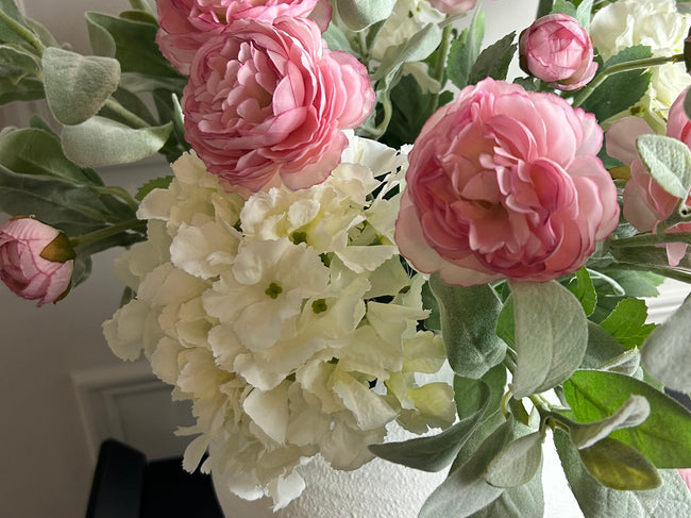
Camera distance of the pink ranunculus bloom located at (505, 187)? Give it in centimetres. Approximately 48.0cm.
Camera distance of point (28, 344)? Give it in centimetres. Approximately 96.1cm.
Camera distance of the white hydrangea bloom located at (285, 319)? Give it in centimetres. Approximately 54.9cm.
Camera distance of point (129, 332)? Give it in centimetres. Approximately 61.7cm.
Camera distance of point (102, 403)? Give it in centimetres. Approximately 100.2cm.
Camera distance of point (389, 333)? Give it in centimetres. Approximately 57.1cm.
